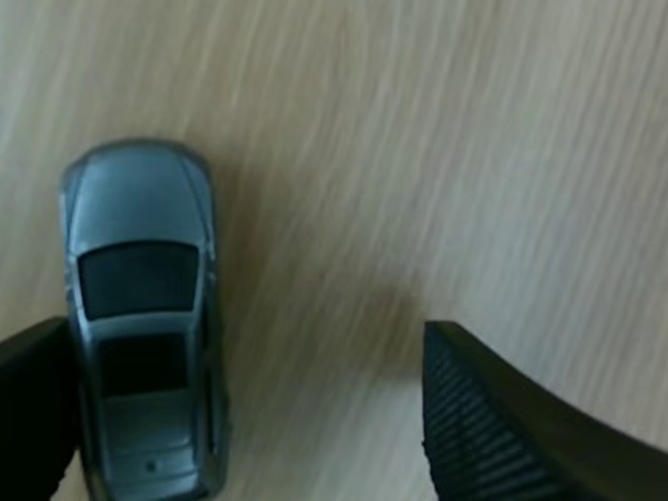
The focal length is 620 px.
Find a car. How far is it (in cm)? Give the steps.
Pixel: (136, 197)
Edge pixels: (71, 332), (221, 320)
Apparent size = sqrt((221 - 71)**2 + (332 - 320)**2) = 150 px
Physical size ~ 2.6 cm
Depth = focal length * physical size / apparent size = 620 * 2.6 / 150 = 10.7 cm
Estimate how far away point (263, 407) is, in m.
0.123
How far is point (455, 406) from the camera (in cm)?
9.7
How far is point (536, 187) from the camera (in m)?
0.124
